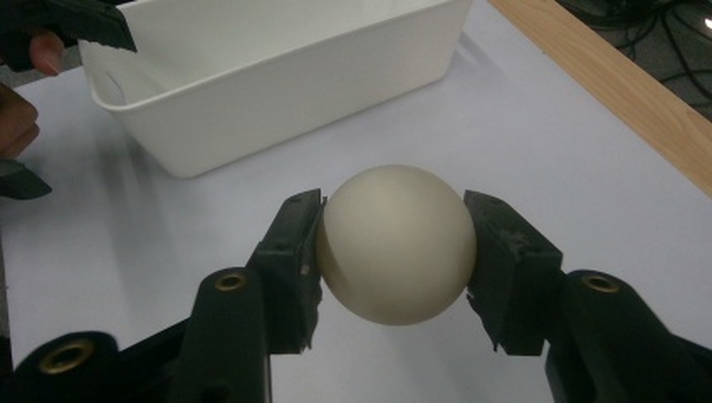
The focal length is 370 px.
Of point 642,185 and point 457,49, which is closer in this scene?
point 642,185

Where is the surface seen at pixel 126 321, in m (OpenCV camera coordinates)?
(-0.155, 0.082, 0.246)

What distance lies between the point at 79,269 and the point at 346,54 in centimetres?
24.7

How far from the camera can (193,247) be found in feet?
0.887

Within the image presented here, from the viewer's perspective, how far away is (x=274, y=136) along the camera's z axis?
0.968 feet

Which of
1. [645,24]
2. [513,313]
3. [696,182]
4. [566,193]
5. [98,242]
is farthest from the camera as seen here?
[645,24]

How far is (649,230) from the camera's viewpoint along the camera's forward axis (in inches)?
10.96

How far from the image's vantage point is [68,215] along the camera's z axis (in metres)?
0.283

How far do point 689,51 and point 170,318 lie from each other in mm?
1784

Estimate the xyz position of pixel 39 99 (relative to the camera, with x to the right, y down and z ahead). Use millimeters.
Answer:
(-294, -94, 337)

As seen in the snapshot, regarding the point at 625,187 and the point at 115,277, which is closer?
the point at 115,277

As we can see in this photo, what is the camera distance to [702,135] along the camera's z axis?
0.345 m

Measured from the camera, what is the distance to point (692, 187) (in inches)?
11.66

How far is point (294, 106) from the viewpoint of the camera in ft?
0.910

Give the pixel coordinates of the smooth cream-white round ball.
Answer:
[395,244]

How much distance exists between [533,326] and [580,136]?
306mm

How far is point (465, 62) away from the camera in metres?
0.361

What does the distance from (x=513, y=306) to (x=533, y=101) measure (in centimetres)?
31.9
